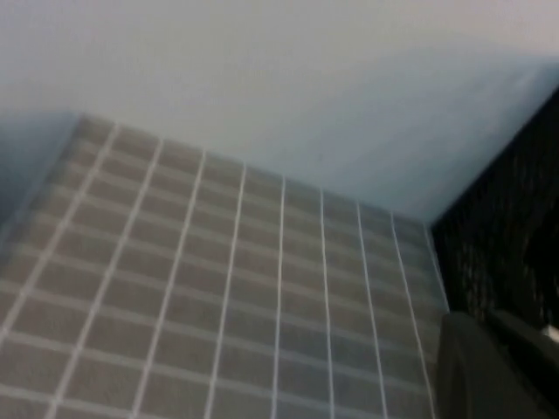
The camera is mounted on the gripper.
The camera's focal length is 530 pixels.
[INFO] depth reading for the spot at (427, 136) (metres): 0.599
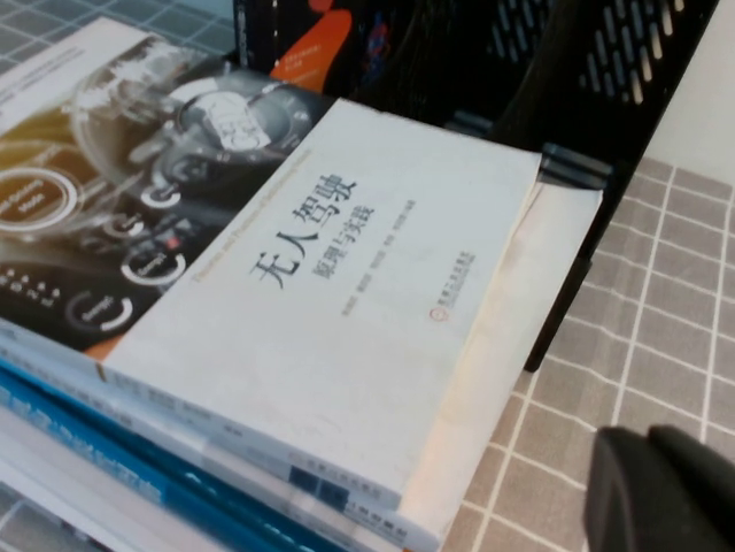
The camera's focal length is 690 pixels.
[INFO] depth reading for the spot at (35, 383) (metres): 0.292
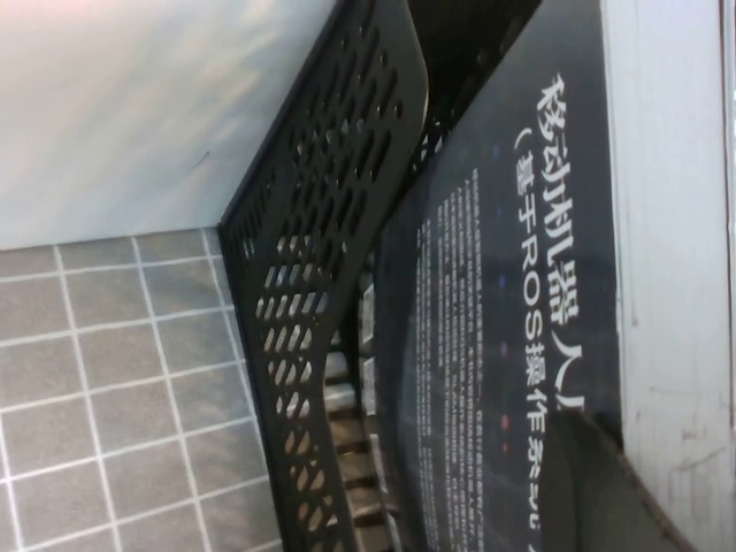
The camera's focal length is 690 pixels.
[INFO] depth reading for the spot at (253, 259) (metres): 0.478
